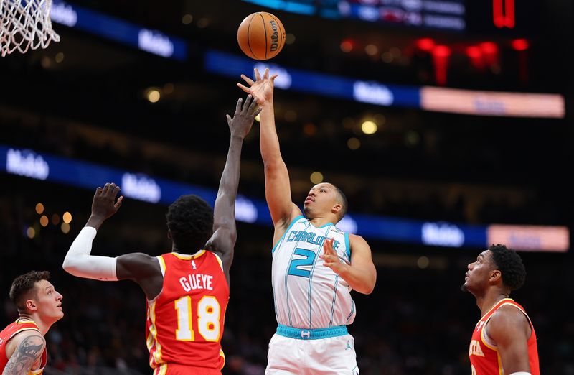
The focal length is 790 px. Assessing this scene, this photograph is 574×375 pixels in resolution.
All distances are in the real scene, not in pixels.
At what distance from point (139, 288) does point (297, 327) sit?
14148 mm

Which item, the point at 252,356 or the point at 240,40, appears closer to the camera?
the point at 240,40

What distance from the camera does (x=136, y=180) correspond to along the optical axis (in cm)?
1869

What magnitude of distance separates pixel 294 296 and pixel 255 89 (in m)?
1.60

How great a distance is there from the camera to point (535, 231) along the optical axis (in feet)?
78.9

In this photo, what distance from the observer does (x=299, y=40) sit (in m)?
28.1

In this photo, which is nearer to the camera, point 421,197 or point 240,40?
point 240,40

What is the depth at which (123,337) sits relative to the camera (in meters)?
14.9

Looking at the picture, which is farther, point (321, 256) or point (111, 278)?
point (321, 256)

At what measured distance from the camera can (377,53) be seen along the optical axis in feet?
95.7

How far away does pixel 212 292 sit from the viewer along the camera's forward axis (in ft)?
14.4

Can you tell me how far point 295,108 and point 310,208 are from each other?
906 inches

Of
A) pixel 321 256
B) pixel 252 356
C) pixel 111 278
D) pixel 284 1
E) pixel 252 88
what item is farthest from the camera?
pixel 284 1

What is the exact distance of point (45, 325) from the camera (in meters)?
5.11

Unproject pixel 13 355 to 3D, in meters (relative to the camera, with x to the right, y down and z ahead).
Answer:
(-1.62, 0.99, 4.69)

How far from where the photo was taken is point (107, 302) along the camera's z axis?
16.3m

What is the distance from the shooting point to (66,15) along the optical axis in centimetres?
1761

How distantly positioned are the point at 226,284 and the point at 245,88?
1.82 meters

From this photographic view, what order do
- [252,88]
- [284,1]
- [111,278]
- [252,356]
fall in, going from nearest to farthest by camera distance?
[111,278], [252,88], [252,356], [284,1]

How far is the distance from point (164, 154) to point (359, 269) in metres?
20.8

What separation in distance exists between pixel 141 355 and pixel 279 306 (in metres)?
9.28

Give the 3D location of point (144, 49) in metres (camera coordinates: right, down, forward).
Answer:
(-3.62, -3.49, 20.06)

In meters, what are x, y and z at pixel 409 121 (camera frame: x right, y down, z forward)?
(4.61, -2.50, 29.75)
